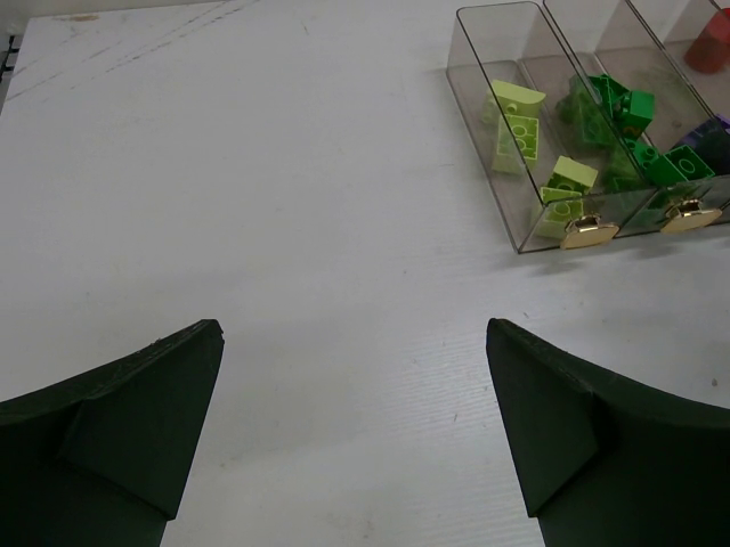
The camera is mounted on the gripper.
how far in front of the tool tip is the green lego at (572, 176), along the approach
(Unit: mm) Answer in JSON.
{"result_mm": 196}
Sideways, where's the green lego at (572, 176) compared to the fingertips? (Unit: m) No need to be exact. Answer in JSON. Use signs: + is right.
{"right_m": 0.16}
